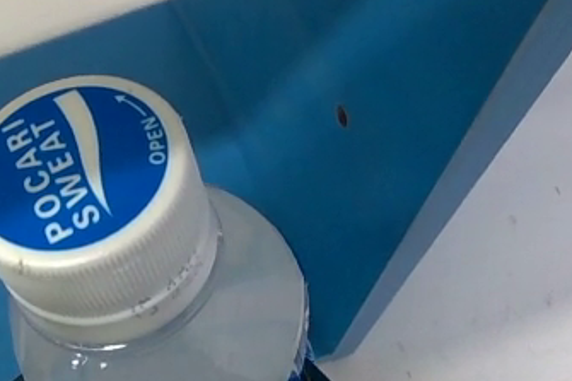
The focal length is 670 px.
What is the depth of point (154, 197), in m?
0.08
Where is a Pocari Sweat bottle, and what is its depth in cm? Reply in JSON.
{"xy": [159, 293], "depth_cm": 8.9}
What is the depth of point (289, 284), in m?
0.12
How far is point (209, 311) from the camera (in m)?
0.11
